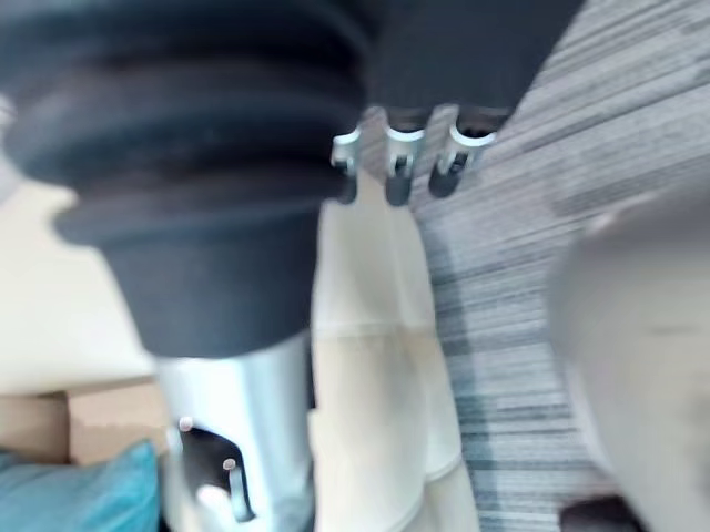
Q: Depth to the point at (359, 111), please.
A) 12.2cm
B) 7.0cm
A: B) 7.0cm
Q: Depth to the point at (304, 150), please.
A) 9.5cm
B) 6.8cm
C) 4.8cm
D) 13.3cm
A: B) 6.8cm
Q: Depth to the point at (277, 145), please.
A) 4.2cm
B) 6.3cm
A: B) 6.3cm
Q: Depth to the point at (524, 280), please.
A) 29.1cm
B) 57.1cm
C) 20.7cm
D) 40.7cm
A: B) 57.1cm
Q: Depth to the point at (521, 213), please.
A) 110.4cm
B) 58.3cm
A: B) 58.3cm
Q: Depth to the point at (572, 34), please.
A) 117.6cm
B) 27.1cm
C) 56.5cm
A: C) 56.5cm
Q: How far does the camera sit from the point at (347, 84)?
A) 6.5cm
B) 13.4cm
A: A) 6.5cm
